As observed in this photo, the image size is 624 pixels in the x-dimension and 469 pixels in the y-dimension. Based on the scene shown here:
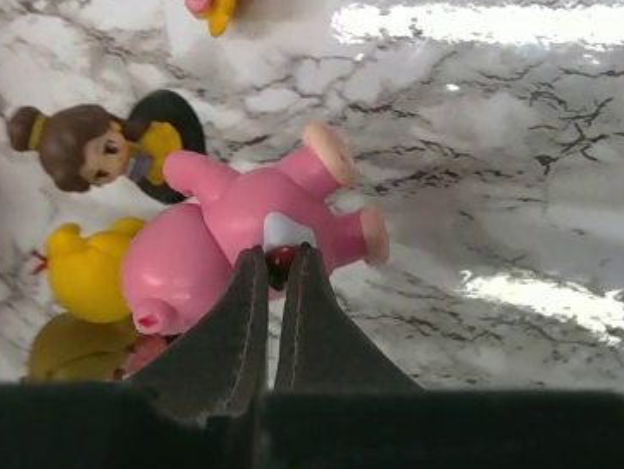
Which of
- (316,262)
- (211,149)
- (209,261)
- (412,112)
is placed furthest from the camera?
(211,149)

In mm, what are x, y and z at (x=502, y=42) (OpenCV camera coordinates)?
(54, -55, 189)

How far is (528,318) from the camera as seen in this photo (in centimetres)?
20.2

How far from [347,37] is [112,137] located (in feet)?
0.297

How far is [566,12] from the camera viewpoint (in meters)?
0.177

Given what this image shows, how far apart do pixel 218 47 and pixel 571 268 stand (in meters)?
0.148

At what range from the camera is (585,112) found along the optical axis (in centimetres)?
18.0

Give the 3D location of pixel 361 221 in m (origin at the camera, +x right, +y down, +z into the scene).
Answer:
(0.012, -0.003, 0.167)

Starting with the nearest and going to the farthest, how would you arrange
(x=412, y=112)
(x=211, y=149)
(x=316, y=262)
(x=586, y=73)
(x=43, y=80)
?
(x=316, y=262) < (x=586, y=73) < (x=412, y=112) < (x=211, y=149) < (x=43, y=80)

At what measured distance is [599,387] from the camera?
7.63 inches

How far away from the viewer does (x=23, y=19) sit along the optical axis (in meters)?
0.320

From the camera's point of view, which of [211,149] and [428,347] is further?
[211,149]

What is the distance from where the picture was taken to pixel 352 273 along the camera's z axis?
0.774 feet

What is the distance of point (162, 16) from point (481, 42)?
13.4 centimetres

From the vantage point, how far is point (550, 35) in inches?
7.12

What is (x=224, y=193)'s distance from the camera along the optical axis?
0.523 feet

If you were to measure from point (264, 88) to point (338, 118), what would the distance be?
3.3cm

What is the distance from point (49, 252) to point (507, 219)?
0.152 metres

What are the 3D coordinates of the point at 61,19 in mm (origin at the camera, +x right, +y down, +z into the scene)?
(-115, -98, 303)

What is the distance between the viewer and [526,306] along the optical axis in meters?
0.201

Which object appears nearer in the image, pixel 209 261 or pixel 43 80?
pixel 209 261

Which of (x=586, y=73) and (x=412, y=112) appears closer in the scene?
(x=586, y=73)

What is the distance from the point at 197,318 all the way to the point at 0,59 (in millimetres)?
247
